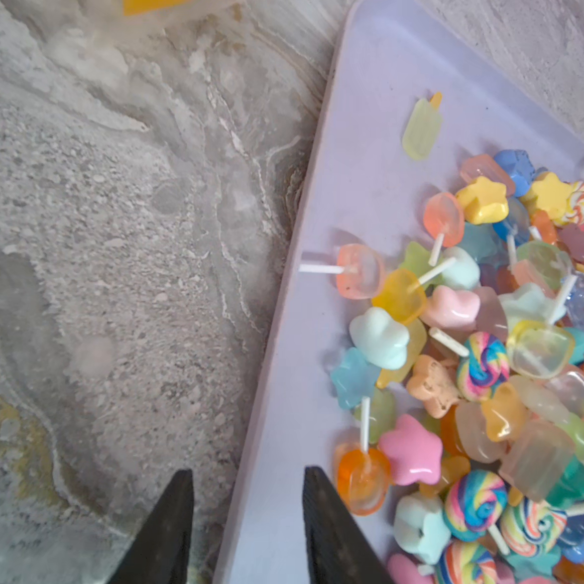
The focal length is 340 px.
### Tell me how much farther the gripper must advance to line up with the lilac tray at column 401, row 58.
Approximately 13.1 cm.

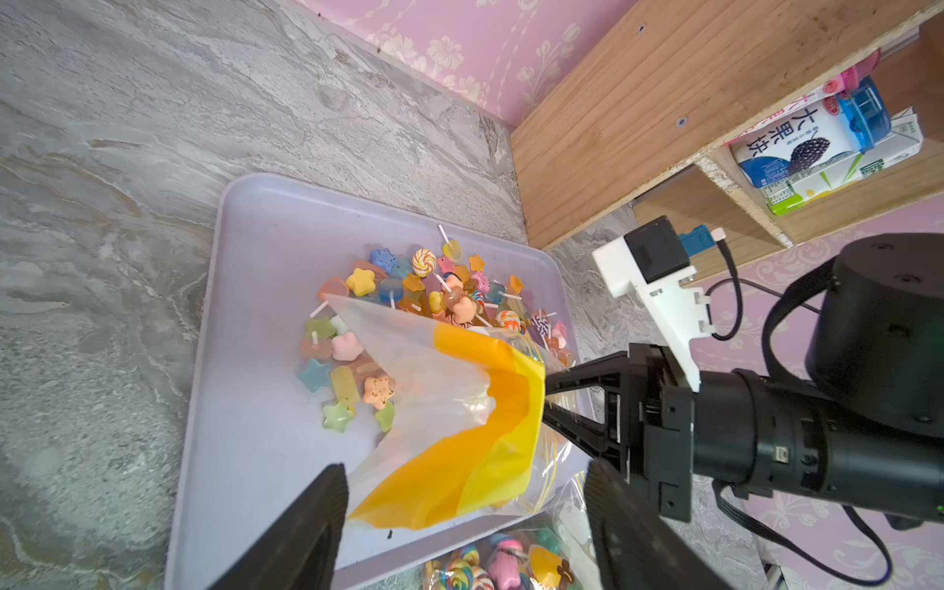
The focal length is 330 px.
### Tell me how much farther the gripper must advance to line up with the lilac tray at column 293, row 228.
Approximately 19.4 cm.

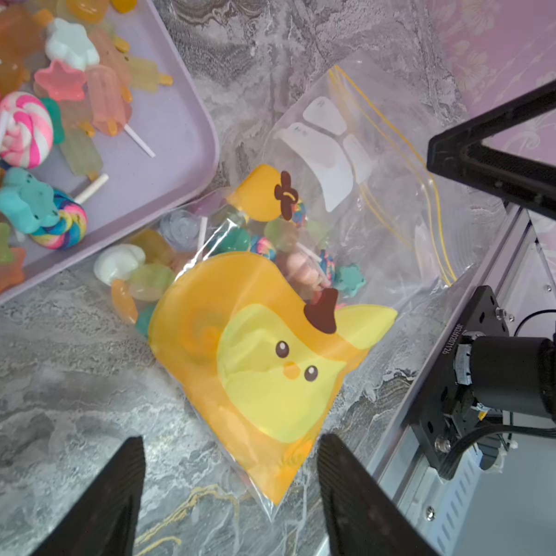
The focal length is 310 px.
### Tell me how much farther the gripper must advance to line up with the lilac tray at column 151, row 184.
Approximately 11.2 cm.

